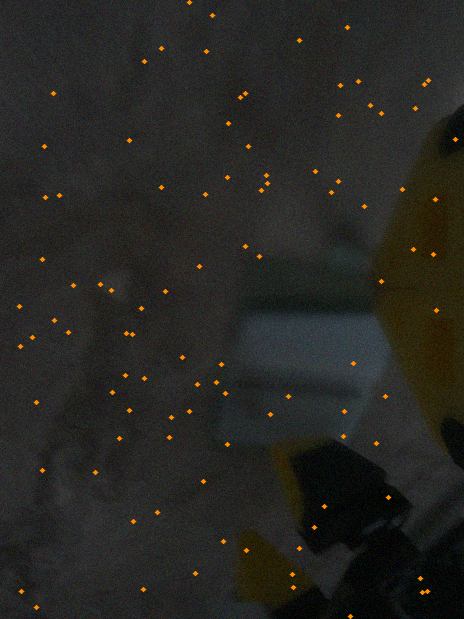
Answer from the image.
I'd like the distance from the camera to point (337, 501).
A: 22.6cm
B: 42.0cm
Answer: A
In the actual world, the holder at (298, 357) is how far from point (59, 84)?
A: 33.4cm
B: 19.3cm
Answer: B
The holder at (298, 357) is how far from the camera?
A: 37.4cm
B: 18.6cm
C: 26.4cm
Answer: C
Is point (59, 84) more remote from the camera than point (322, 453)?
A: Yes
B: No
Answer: B
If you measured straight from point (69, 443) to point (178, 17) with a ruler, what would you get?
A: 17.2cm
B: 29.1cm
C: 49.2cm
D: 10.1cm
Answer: B
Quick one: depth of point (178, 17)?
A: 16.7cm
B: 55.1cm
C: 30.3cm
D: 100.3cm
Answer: A
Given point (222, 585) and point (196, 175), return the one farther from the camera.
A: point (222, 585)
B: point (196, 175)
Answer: A
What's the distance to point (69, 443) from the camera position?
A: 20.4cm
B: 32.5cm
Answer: B
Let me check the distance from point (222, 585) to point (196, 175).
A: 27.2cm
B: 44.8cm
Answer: B
